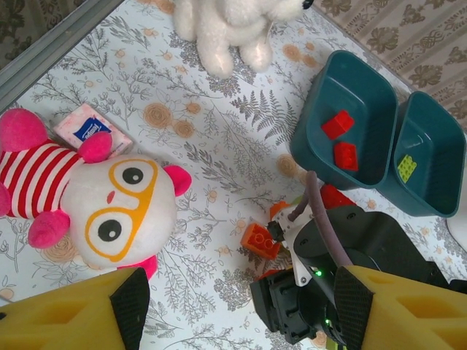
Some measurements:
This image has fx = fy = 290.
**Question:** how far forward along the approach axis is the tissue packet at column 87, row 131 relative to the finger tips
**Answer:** It's 253 millimetres.

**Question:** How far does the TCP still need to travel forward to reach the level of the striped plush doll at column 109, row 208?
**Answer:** Approx. 160 millimetres.

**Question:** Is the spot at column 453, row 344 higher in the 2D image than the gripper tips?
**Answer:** No.

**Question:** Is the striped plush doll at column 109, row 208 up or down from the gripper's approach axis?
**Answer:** Move down.

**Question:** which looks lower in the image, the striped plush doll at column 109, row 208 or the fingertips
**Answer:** The fingertips are lower in the image.

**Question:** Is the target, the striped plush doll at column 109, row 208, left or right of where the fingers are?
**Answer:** Left, I think.

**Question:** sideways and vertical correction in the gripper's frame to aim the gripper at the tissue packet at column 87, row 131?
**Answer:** You'd move 178 millimetres to the left and 27 millimetres down.

